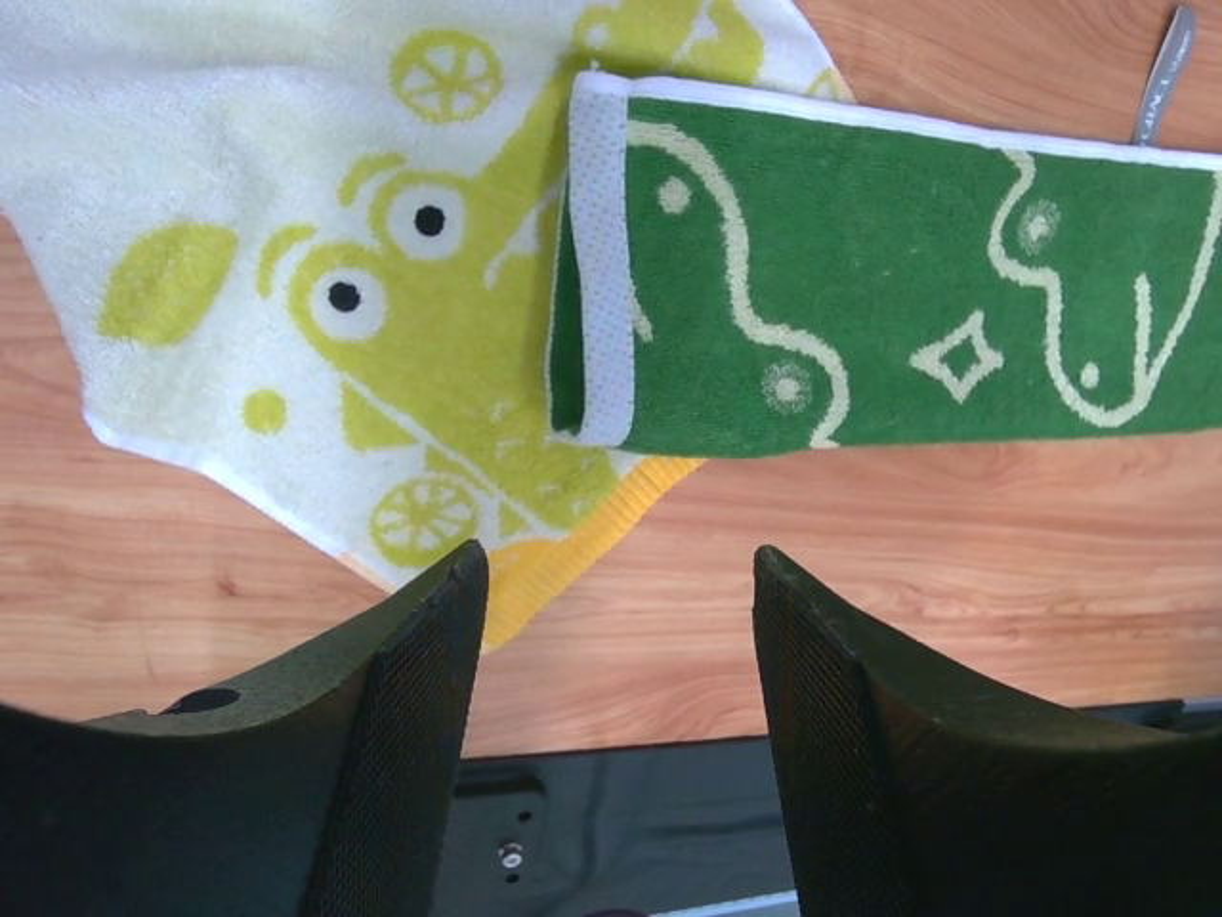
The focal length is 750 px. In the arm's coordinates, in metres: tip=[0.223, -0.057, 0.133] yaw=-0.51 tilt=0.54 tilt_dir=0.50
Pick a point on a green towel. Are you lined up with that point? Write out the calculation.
Green towel: at (791, 276)
Where the gripper would land: (514, 387)
Gap right in the picture ≈ 0.096 m
Gap up in the picture ≈ 0.035 m
Picture right, in the arm's axes = (cos(yaw), sin(yaw)) = (cos(-0.51), sin(-0.51)) = (0.873, -0.488)
Picture up, in the arm's axes = (-sin(yaw), cos(yaw)) = (0.488, 0.873)
Move = gap right × picture right + gap up × picture up = 0.096 × (0.873, -0.488) + 0.035 × (0.488, 0.873) = (0.101, -0.016) m
New position = tip + move = (0.223, -0.057) + (0.101, -0.016) = (0.324, -0.073) m
Distance to move = √(0.101² + (-0.016)²) = 0.102 m
Lined up (within 0.02 m)? 0.102 ≥ 0.02, so no
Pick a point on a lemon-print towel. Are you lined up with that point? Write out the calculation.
Lemon-print towel: at (281, 205)
Where the gripper would land: (514, 387)
Gap right in the picture ≈ -0.066 m
Gap up in the picture ≈ 0.062 m
Picture right, in the arm's axes = (cos(yaw), sin(yaw)) = (cos(-0.51), sin(-0.51)) = (0.873, -0.488)
Picture up, in the arm's axes = (-sin(yaw), cos(yaw)) = (0.488, 0.873)
Move = gap right × picture right + gap up × picture up = -0.066 × (0.873, -0.488) + 0.062 × (0.488, 0.873) = (-0.027, 0.086) m
New position = tip + move = (0.223, -0.057) + (-0.027, 0.086) = (0.196, 0.029) m
Distance to move = √((-0.027)² + 0.086²) = 0.090 m
Lined up (within 0.02 m)? 0.090 ≥ 0.02, so no
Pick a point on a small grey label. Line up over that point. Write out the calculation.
Small grey label: at (1177, 46)
Where the gripper would land: (514, 387)
Gap right in the picture ≈ 0.259 m
Gap up in the picture ≈ 0.112 m
Picture right, in the arm's axes = (cos(yaw), sin(yaw)) = (cos(-0.51), sin(-0.51)) = (0.873, -0.488)
Picture up, in the arm's axes = (-sin(yaw), cos(yaw)) = (0.488, 0.873)
Move = gap right × picture right + gap up × picture up = 0.259 × (0.873, -0.488) + 0.112 × (0.488, 0.873) = (0.281, -0.029) m
New position = tip + move = (0.223, -0.057) + (0.281, -0.029) = (0.504, -0.086) m
Distance to move = √(0.281² + (-0.029)²) = 0.282 m
Lined up to begin with (within 0.02 m)? 0.282 ≥ 0.02, so no
